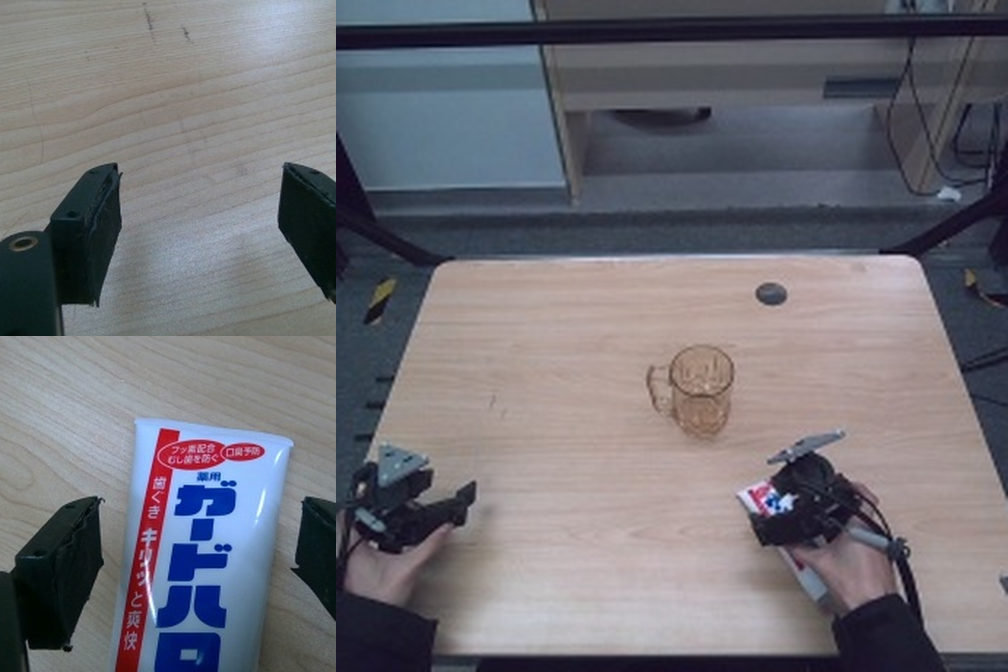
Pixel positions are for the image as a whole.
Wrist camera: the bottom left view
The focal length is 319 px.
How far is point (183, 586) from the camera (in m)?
0.101
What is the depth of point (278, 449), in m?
0.119
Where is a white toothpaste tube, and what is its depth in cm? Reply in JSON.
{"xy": [206, 563], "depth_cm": 10.2}
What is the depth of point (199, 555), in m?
0.103
